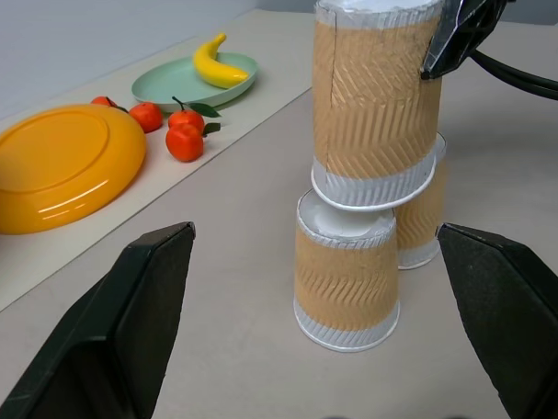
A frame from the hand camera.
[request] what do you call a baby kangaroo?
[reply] a joey
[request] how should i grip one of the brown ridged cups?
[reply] gently around the sides, without squeezing hard
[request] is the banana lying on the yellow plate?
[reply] no, it's on the green one
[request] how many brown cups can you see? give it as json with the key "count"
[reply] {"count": 3}
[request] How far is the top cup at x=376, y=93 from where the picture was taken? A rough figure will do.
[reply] 14cm
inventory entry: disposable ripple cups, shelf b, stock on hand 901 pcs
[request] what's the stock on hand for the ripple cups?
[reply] there are 901 pcs of the ripple cups on hand.
